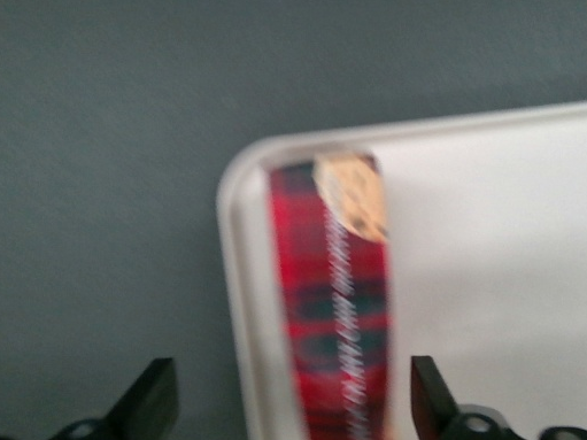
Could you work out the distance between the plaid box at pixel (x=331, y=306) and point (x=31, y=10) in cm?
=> about 20.0 centimetres
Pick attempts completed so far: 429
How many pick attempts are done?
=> 429 pick attempts
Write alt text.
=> A red plaid package with a cookie picture lies in a white tray on a dark grey surface.
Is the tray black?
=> No, the tray is white.
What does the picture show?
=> A blurry view of a red plaid package with a cookie on it, lying in a white tray, with black gripper fingers at the bottom edge.
